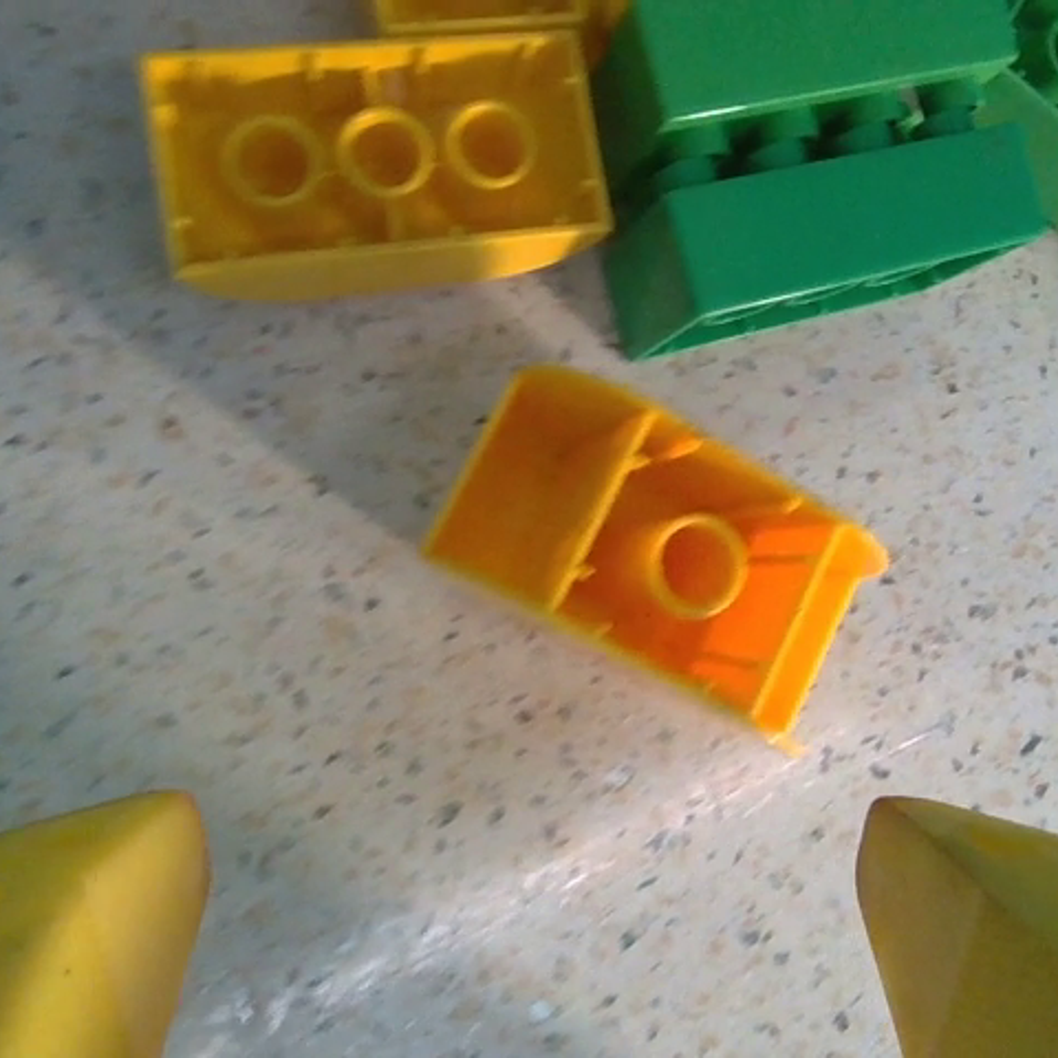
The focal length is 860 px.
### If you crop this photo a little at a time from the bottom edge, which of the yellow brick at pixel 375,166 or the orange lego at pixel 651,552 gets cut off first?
The orange lego.

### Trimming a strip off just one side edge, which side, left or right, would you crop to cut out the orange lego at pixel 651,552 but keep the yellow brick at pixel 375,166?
Right.

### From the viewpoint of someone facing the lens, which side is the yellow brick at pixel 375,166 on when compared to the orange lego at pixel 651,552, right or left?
Right.

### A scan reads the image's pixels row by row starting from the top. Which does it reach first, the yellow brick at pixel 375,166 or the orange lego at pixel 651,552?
The yellow brick.

